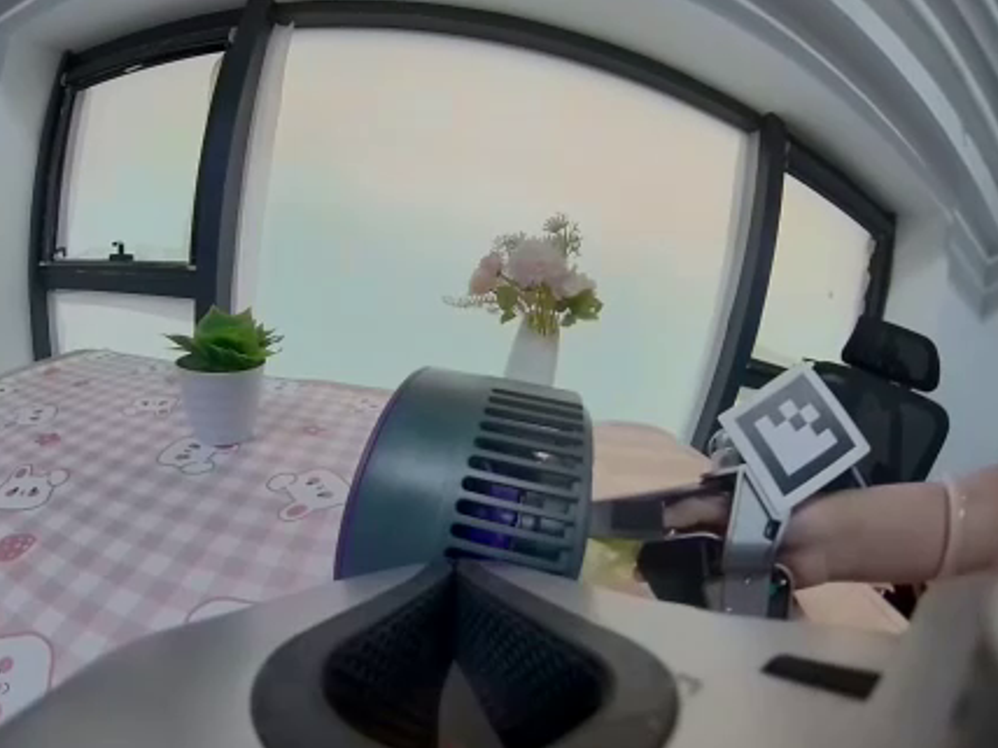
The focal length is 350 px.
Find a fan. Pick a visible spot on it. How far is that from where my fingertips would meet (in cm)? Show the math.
Where the fingertips would meet: pixel (475, 551), depth ≈ 11.0 cm
Fan: pixel (488, 476), depth ≈ 12.4 cm
Forward = object depth - fingertip depth = 12.4 - 11.0 = 1.4 cm
Right of the fingertips ≈ 0.5 cm
Down from the fingertips ≈ -2.2 cm
Distance = sqrt(forward^2 + right^2 + down^2) = sqrt(1.4^2 + 0.5^2 + (-2.2)^2) = 2.7 cm
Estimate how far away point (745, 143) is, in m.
0.85
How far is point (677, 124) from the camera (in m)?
0.85
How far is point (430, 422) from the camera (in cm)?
13.6
